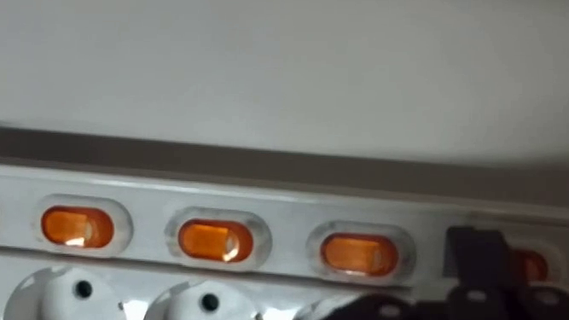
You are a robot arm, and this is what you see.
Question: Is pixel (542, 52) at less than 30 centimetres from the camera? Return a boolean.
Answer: True

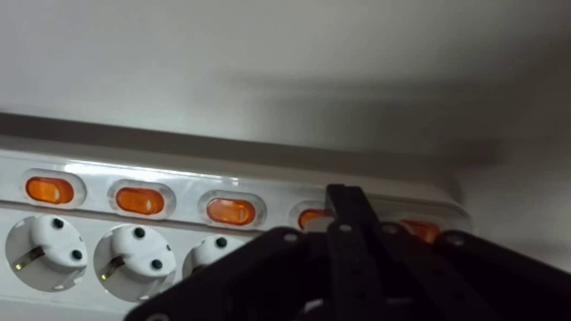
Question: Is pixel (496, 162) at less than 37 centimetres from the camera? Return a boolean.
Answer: True

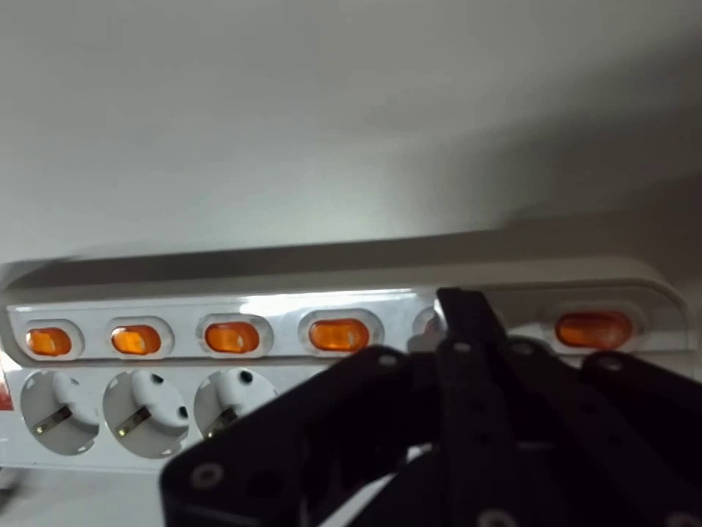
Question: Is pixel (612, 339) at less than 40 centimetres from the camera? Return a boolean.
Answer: True

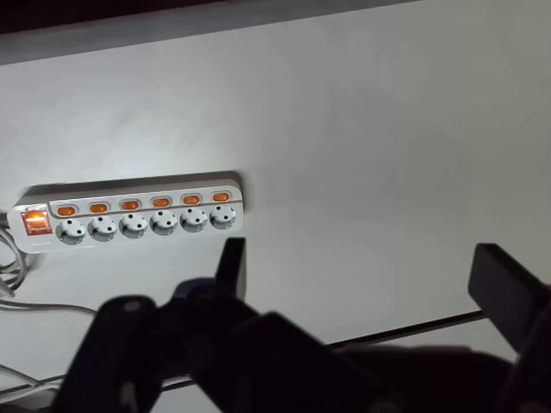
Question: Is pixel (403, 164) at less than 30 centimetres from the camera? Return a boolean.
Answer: False

